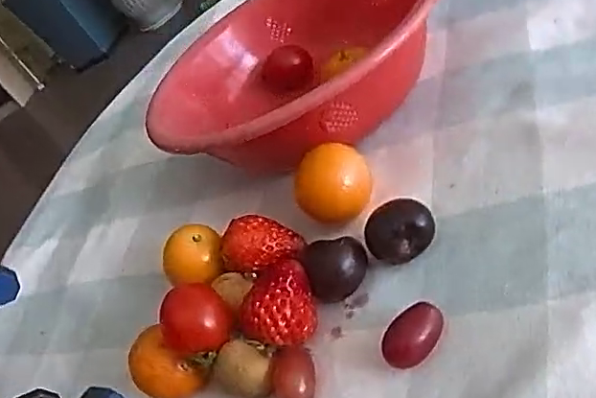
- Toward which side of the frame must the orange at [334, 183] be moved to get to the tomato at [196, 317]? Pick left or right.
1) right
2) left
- 2)
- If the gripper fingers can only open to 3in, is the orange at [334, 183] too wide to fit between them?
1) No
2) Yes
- 1)
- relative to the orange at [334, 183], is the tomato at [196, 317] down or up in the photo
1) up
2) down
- 2)
